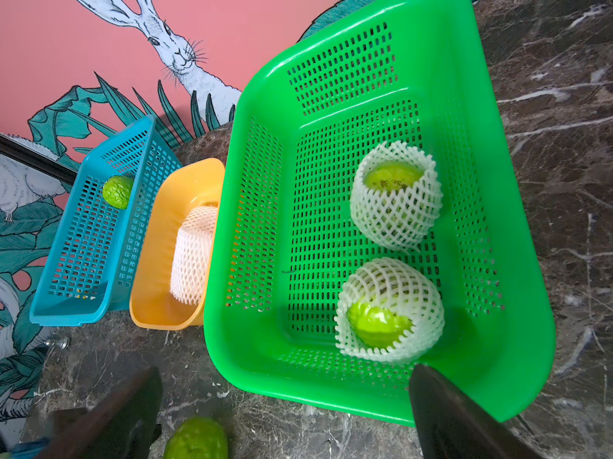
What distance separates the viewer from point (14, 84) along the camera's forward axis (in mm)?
456

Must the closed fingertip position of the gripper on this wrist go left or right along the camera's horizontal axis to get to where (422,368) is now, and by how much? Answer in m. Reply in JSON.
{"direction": "right", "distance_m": 0.048}

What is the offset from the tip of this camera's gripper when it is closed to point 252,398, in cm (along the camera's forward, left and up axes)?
(21.3, 5.8, -14.2)

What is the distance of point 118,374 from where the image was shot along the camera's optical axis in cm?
41.7

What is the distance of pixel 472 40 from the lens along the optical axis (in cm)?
23.1

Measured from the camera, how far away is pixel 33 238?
59.1 centimetres

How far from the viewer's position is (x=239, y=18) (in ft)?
1.29

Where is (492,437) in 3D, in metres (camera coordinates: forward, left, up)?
(0.065, -0.044, -0.046)

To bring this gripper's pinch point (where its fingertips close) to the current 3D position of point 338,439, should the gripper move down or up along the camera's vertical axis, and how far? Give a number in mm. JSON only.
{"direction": "down", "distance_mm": 144}

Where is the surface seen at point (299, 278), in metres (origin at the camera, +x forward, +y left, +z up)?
(0.331, 0.011, -0.060)

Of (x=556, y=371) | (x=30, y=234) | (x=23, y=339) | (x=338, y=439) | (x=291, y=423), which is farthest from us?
(x=30, y=234)

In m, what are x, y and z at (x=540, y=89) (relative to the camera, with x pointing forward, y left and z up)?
(0.295, -0.238, 0.134)

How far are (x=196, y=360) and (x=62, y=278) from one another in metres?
0.35

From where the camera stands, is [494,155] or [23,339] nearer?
[494,155]

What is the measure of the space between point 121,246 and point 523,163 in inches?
19.74

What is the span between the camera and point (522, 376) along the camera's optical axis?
0.15 meters

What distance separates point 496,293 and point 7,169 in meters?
0.97

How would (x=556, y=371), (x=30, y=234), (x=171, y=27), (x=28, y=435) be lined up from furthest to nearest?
(x=30, y=234) → (x=28, y=435) → (x=171, y=27) → (x=556, y=371)

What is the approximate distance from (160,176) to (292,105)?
0.900 ft

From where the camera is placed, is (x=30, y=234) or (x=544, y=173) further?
(x=30, y=234)

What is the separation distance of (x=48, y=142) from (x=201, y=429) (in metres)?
0.73

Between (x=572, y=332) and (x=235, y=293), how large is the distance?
0.29 m

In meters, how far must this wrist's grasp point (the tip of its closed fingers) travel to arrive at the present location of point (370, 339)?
0.12

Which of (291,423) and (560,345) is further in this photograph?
(291,423)

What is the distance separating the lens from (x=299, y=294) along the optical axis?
321 mm

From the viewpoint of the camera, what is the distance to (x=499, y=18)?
13.47 inches

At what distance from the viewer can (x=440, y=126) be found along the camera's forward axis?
0.30 metres
